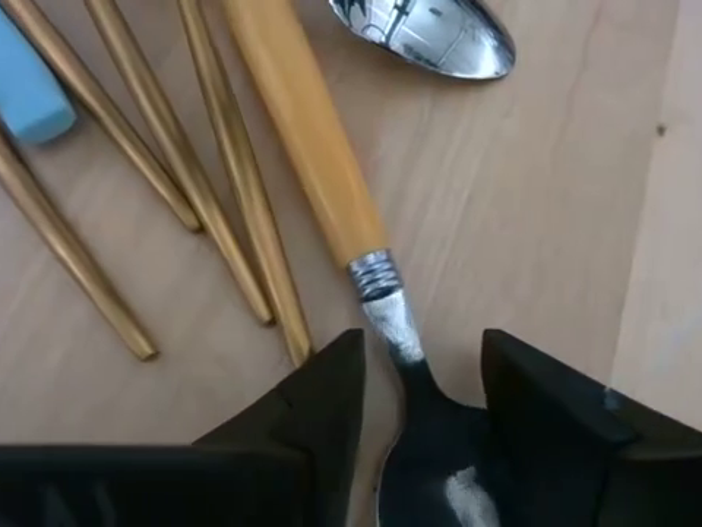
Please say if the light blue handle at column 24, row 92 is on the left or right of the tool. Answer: left
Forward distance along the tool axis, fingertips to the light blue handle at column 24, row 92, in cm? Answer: 1.6
